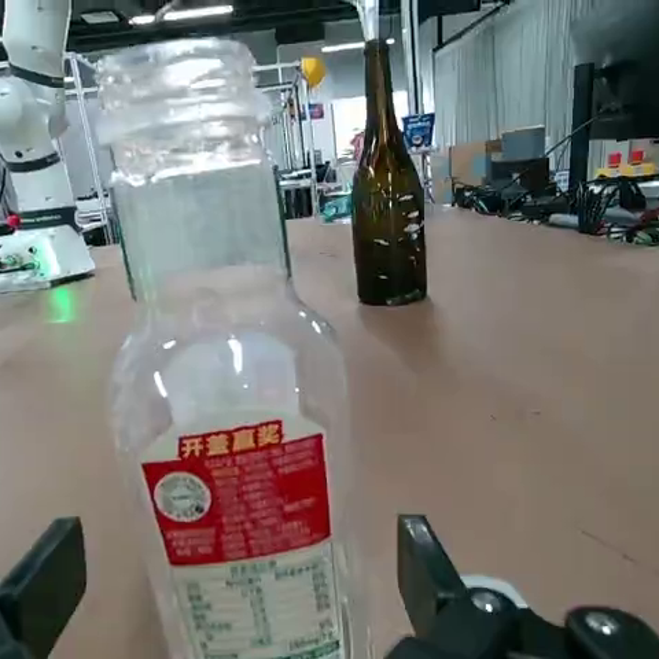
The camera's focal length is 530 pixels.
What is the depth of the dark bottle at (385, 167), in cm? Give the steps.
Physical span: about 29.2 cm
Opposite edges: (381, 40), (391, 304)
Span in pixels = sqrt((391 - 381)^2 + (304 - 40)^2) = 264 px
Distance from the camera = focal length * physical span / span in pixels = 530 * 29.2 / 264 = 58.6 cm
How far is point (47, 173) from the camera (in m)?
1.052
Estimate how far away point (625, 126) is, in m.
1.239
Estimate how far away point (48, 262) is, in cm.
106.0
